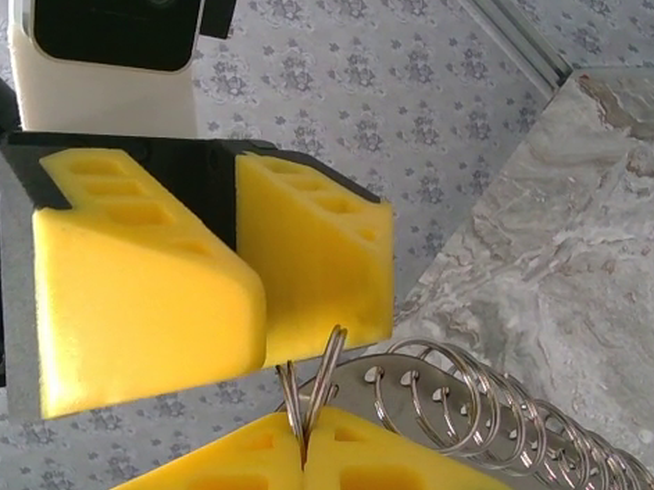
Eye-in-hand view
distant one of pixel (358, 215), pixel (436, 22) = pixel (436, 22)
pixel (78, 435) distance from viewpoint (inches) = 28.4
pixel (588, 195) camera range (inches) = 23.9
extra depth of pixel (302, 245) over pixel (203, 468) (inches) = 1.7
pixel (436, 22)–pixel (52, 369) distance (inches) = 29.3
